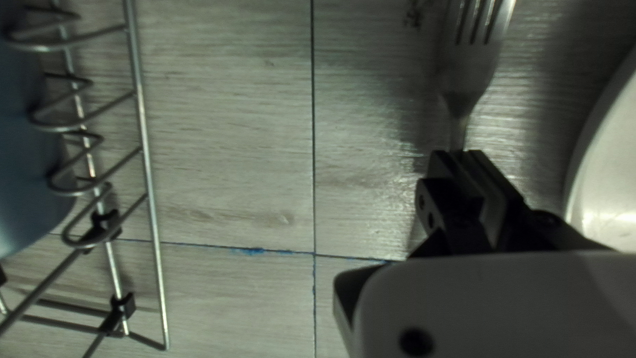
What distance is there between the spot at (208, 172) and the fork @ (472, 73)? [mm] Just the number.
130

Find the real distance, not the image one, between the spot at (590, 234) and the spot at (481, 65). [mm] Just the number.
105

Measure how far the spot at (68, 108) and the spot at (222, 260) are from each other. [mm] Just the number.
114

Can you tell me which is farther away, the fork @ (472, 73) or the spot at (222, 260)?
spot at (222, 260)

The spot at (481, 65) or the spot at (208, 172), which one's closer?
spot at (481, 65)

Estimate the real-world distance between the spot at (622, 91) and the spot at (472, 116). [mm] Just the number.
49

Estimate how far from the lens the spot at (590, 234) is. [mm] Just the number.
171

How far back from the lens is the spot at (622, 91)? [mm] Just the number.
121

